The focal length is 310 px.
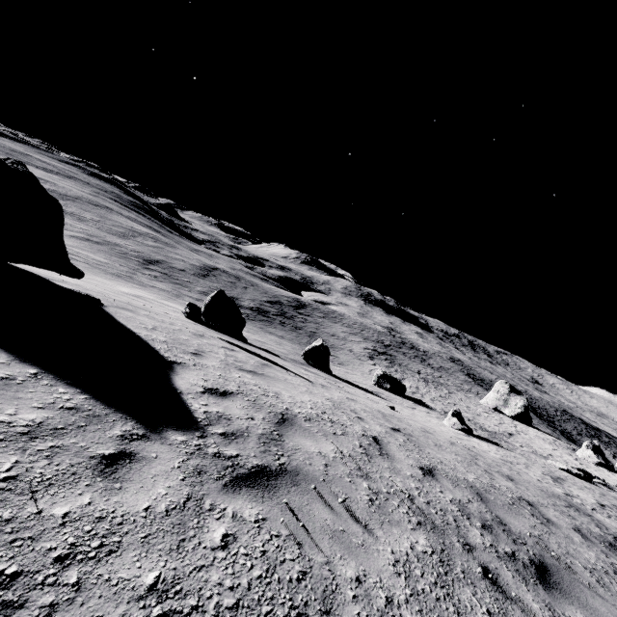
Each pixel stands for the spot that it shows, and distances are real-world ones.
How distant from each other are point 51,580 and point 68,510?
0.47m

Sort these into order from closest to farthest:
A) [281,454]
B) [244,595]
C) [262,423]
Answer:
1. [244,595]
2. [281,454]
3. [262,423]

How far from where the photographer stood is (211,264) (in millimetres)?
62000

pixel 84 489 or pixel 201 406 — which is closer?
pixel 84 489

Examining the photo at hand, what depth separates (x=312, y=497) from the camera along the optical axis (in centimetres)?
328

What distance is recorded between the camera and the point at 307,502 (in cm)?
316

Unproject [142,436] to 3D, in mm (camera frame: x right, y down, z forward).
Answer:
(-1630, 1252, 3023)

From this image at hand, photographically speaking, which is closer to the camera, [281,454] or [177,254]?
[281,454]

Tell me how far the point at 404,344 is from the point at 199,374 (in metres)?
72.6

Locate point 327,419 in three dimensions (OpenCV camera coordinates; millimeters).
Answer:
(363, 2150, 5957)

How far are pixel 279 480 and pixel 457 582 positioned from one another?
6.65ft

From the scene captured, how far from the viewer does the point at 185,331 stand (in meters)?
8.70

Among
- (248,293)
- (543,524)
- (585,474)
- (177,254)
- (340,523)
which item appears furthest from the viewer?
(177,254)

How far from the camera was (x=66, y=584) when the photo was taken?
1.59m

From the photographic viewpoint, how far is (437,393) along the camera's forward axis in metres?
40.8

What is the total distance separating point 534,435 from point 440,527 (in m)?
40.9

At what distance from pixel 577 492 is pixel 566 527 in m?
9.33

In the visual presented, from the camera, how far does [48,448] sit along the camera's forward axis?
7.82 feet

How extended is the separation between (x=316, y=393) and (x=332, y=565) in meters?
5.55

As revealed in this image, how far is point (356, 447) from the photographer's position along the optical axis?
17.1ft

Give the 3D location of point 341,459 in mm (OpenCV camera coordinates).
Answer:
(487, 2210, 4520)

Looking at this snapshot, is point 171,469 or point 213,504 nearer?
point 213,504

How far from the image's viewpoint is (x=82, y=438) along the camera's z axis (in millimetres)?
2648
